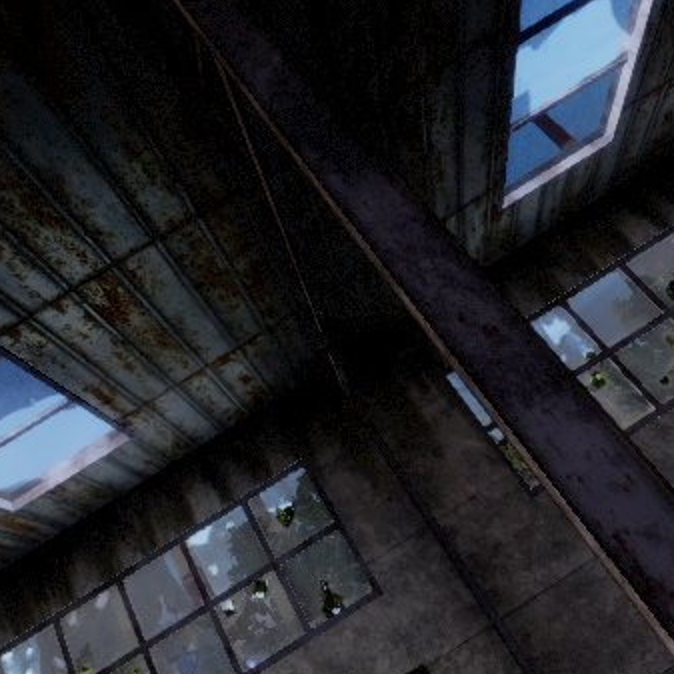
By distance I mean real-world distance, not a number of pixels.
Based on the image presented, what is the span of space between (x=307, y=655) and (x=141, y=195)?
6.83 meters

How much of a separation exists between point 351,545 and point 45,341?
5.47 metres

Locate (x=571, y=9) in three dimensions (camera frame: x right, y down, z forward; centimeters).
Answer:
(245, -353, 682)

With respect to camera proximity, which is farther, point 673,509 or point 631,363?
point 631,363

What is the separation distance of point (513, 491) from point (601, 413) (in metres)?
8.12

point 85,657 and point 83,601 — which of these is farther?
point 85,657

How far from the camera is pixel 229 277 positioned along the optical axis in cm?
714

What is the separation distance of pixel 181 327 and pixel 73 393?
4.83 feet

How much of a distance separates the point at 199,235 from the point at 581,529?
5051mm

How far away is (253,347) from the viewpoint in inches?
343

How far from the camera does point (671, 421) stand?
388 inches

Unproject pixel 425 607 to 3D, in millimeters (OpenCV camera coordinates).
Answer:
(1072, 3503, 9381)

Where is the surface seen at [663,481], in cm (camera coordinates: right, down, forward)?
(84, 36, 191)

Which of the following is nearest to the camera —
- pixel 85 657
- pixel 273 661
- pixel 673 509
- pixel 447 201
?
pixel 673 509

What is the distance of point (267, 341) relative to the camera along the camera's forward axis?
346 inches

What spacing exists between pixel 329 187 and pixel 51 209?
3.60m

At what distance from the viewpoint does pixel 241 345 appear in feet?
27.9

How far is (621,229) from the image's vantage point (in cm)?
1078

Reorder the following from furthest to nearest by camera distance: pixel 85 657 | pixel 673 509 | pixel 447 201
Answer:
pixel 85 657, pixel 447 201, pixel 673 509

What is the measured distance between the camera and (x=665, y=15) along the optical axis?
7.76 metres

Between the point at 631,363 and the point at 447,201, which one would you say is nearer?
the point at 447,201

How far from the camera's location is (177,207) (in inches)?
228

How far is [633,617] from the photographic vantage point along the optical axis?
30.1 ft
